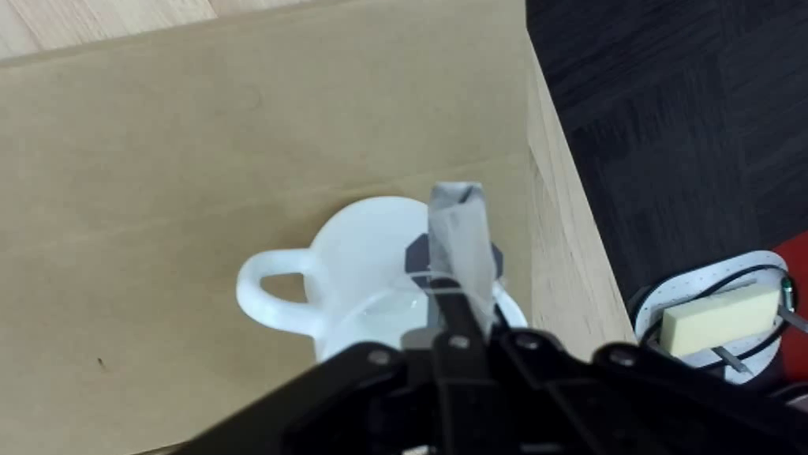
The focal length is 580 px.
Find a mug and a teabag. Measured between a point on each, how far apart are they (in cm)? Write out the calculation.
Mug: at (368, 230), depth ≈ 23.6 cm
Teabag: at (460, 230), depth ≈ 16.0 cm
Offset across the image ≈ 2.4 cm
Depth offset = 23.6 - 16.0 = 7.6 cm
Total distance = √(offset across the image² + depth offset²) = √(2.4² + 7.6²) = 8.0 cm
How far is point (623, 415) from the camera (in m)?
0.096
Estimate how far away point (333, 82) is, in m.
0.248
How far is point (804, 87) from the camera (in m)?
1.361
